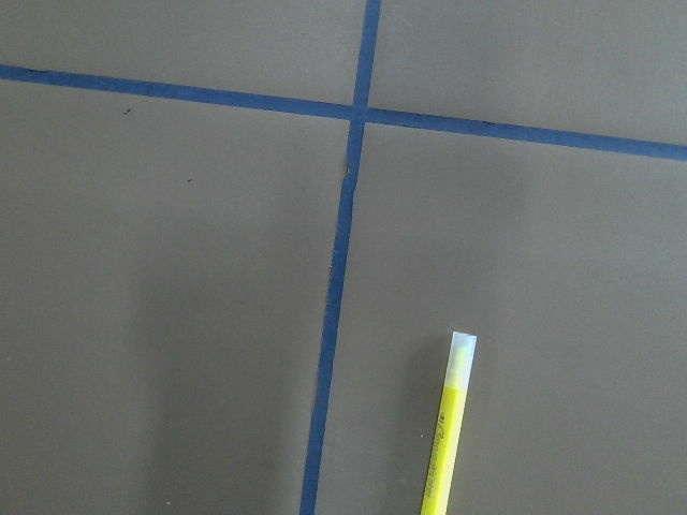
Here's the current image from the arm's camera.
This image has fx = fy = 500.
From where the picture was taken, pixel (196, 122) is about 34.5 centimeters away.
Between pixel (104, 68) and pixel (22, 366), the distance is 21.5 centimeters.
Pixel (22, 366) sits 34.1 centimeters from the camera.
